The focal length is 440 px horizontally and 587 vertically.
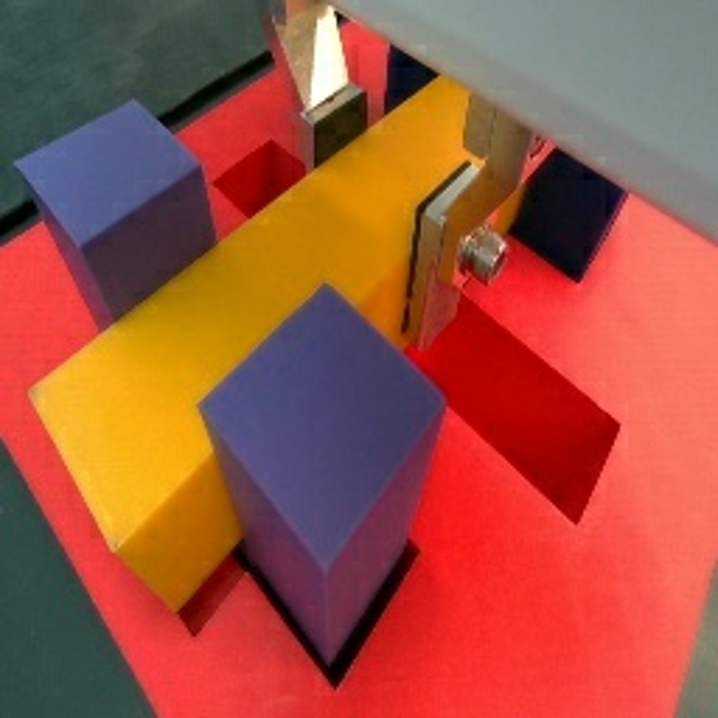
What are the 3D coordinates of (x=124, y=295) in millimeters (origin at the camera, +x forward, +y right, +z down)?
(101, -52, -12)

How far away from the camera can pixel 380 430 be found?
2.83 inches

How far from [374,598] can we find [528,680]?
0.04 metres

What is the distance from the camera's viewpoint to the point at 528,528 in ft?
0.40

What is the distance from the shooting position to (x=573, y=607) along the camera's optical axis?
0.11 metres

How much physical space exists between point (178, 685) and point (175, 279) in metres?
0.07

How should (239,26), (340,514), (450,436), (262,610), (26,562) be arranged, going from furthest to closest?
(239,26), (26,562), (450,436), (262,610), (340,514)

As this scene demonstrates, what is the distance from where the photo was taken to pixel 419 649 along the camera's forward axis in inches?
4.21

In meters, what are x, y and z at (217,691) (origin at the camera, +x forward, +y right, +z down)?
(0.101, -0.031, 0.057)

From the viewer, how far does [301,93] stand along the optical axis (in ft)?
0.41

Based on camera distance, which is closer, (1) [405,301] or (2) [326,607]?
(2) [326,607]

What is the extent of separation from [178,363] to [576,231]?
0.453 ft

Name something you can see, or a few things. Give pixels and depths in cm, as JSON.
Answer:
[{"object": "red board", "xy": [632, 604], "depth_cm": 11.4}]

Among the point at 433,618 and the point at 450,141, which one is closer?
the point at 433,618

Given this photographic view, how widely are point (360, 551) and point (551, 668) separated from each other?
67mm

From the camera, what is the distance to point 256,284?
10.9 cm

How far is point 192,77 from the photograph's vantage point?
0.969 feet

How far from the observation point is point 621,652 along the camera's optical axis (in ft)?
0.36
